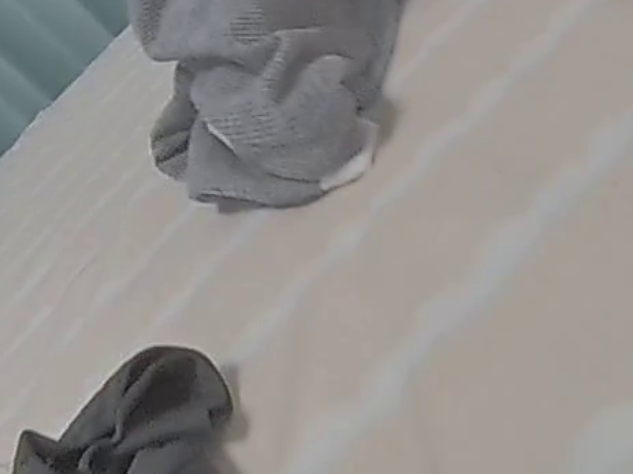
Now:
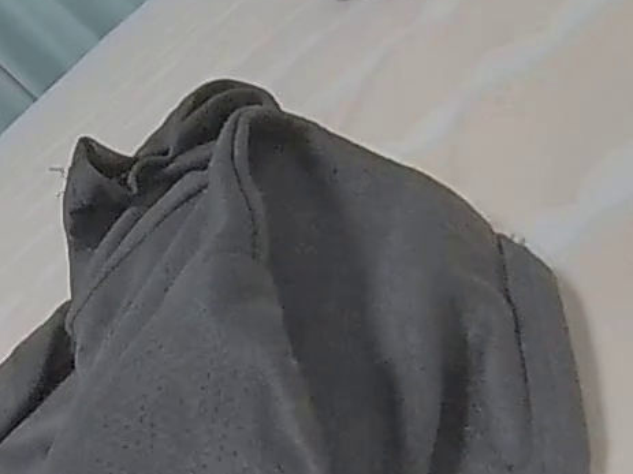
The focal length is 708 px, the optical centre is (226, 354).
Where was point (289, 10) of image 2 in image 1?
[165, 220]
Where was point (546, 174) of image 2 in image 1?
[527, 448]
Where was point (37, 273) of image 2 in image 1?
out of view
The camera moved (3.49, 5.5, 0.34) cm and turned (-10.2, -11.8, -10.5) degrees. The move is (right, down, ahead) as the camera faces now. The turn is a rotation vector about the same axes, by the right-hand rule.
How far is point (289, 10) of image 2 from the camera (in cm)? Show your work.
Match in image 1: (165, 220)
Lens distortion: too large to triangulate
Depth ≈ 41.1 cm
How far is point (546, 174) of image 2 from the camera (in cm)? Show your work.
Match in image 1: (527, 448)
Lens distortion: too large to triangulate
Depth ≈ 15.8 cm
